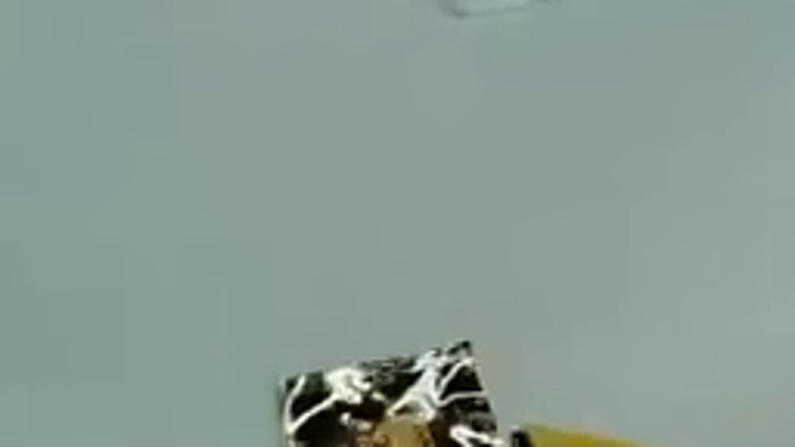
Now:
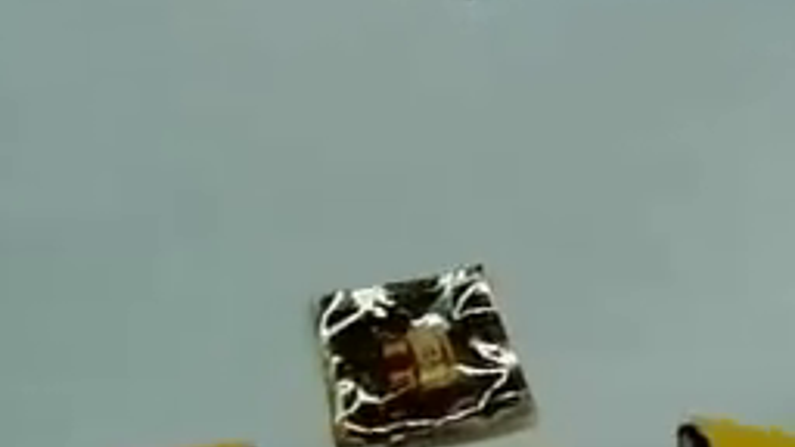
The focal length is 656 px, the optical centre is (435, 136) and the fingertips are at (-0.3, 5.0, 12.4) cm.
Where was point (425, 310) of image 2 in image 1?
[403, 395]
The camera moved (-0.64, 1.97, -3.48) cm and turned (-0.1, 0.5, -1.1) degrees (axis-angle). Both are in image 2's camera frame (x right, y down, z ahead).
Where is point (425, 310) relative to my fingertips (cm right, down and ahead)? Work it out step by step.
Match in image 1: (403, 395)
Lens distortion: too large to triangulate
Depth ≈ 22.5 cm
Right of the camera = (x - centre x) × depth / focal length = (425 - 435) × 22.5 / 656 = -0.3 cm
Down from the camera = (y - centre y) × depth / focal length = (310 - 136) × 22.5 / 656 = 6.0 cm
From the fingertips = (right, down, depth) - fingertips = (-0.3, 6.0, 22.5) - (-0.3, 5.0, 12.4) = (0.0, 1.0, 10.1) cm
Is that point where the fingertips would close? no
